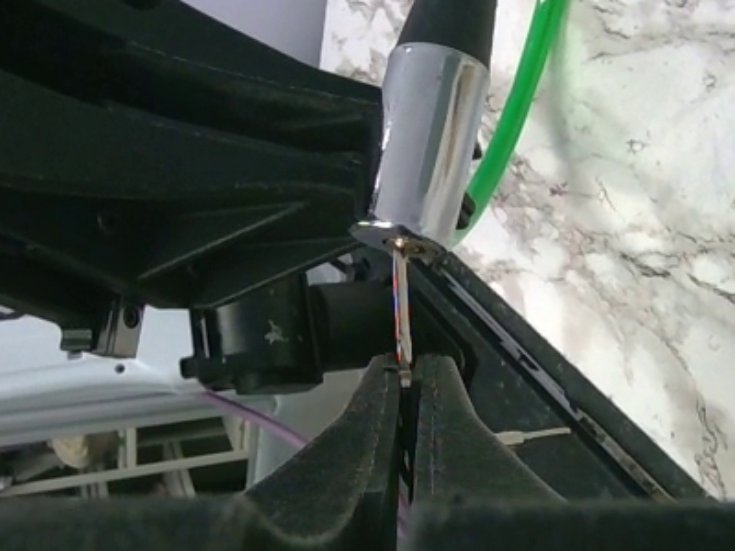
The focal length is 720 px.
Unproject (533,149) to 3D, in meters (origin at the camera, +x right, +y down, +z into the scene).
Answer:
(0.088, -0.066, 0.374)

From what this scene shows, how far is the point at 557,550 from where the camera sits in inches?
1.30

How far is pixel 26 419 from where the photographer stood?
0.45 metres

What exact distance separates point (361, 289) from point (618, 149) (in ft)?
0.75

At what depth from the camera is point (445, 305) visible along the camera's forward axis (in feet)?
1.53

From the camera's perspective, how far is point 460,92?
14.1 cm

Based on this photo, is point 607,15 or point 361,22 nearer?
point 607,15

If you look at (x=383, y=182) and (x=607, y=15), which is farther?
(x=607, y=15)

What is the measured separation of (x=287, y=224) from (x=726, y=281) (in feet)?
0.60

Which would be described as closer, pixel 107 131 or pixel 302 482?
pixel 302 482

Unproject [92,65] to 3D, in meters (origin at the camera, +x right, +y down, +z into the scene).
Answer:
(-0.053, -0.041, 0.148)

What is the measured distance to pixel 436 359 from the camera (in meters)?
0.14

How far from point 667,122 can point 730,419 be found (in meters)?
0.12

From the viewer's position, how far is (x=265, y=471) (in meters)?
0.89

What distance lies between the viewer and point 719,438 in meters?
0.27

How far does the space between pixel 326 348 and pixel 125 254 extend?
31.3 centimetres

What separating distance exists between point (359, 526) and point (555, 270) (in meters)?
0.31

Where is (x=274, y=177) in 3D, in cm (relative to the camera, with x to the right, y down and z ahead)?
(-1.9, -2.0, 15.1)

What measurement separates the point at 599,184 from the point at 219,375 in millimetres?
244

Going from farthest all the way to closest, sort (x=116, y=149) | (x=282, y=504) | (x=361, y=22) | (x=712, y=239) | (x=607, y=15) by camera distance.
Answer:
1. (x=361, y=22)
2. (x=607, y=15)
3. (x=712, y=239)
4. (x=116, y=149)
5. (x=282, y=504)

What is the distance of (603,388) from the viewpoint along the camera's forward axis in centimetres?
33.3

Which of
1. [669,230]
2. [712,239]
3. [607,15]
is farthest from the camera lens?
[607,15]

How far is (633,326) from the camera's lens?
0.31 m
